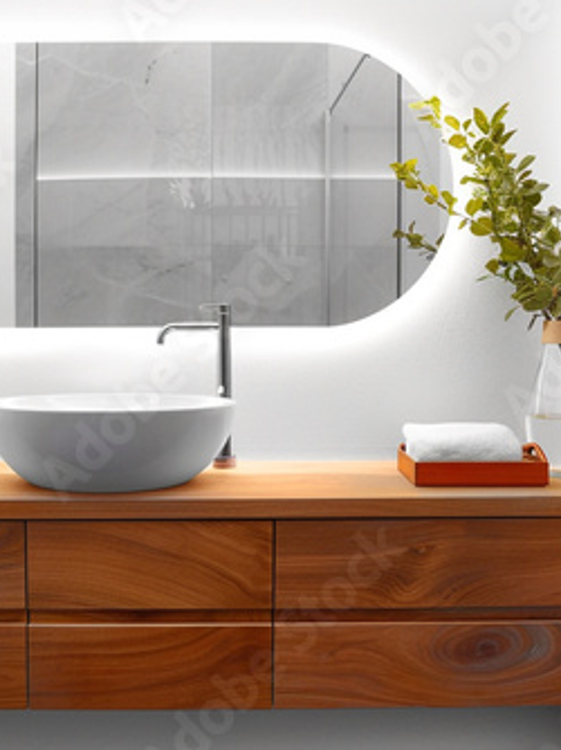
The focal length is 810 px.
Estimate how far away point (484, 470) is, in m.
1.546
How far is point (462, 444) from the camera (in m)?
1.553
